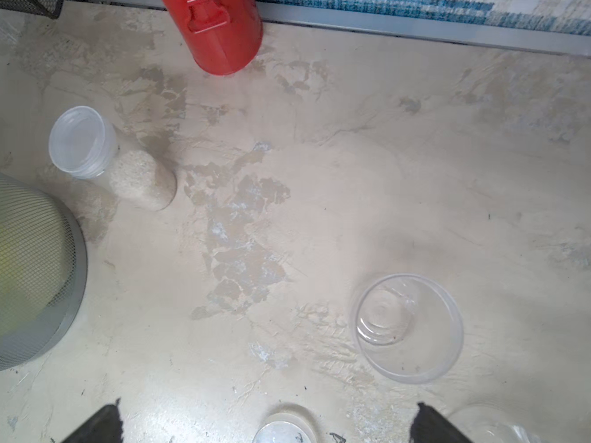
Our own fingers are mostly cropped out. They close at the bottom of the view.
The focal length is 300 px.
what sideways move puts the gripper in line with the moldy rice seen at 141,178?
Centering the tool tip on the moldy rice seen at 141,178 calls for a sideways translation of 12.9cm to the left.

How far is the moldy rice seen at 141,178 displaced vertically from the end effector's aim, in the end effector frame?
For the arm to point straight at the moldy rice seen at 141,178, its up/down shift in the gripper's own frame is 2.0cm up.

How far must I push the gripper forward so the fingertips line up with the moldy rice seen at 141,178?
In the gripper's forward direction, the gap from the tips to the moldy rice seen at 141,178 measures 23.8cm.

